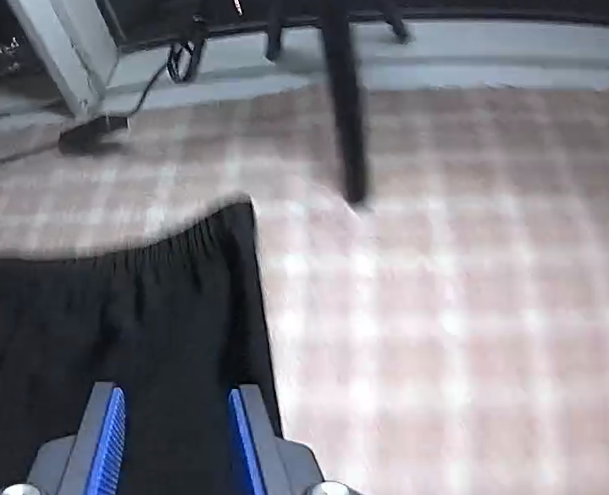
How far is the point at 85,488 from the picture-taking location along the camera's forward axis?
7.5 cm

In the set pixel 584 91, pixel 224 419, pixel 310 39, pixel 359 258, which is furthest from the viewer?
pixel 310 39

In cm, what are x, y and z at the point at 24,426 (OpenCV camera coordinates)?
(-14.1, 9.5, 23.1)

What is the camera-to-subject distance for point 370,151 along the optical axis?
1.046ft

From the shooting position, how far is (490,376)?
22.6cm

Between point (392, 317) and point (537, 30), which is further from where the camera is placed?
point (537, 30)

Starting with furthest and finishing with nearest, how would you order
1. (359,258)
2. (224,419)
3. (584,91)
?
(584,91), (359,258), (224,419)

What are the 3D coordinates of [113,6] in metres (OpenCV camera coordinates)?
(-0.152, -0.208, 0.389)

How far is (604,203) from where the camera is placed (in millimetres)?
274

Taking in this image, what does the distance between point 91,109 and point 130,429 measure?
0.279 metres

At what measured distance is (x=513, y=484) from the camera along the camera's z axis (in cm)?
19.5

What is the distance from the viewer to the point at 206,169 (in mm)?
329

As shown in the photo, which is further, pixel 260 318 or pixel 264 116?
pixel 264 116

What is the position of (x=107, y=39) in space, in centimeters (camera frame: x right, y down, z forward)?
(-16.1, -18.3, 40.3)

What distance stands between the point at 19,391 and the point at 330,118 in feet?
0.840

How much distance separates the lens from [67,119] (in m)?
0.393

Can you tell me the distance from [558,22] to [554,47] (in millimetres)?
39

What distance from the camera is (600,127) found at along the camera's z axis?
12.17 inches

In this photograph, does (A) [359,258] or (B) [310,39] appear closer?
(A) [359,258]

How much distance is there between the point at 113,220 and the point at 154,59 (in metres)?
0.174

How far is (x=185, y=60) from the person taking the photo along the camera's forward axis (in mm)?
405

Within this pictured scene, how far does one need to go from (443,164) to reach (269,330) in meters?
0.145

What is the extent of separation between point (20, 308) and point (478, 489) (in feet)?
0.876
